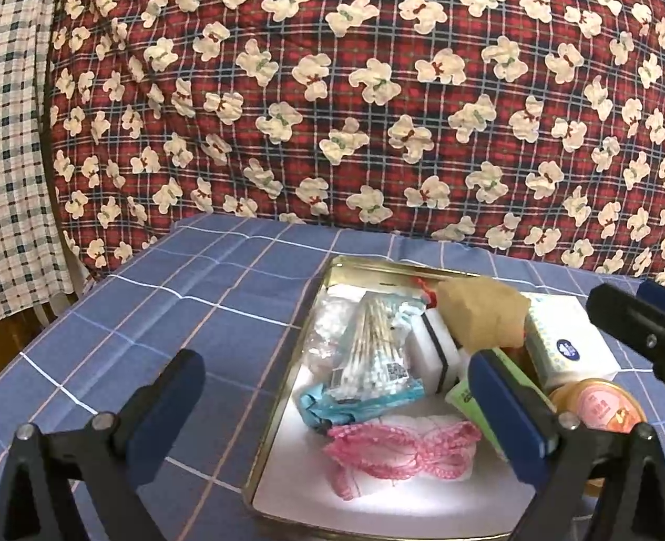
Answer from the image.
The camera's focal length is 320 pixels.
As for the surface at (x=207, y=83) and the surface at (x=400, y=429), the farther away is the surface at (x=207, y=83).
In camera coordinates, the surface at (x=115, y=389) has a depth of 23cm.
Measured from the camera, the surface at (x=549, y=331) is 26cm away.
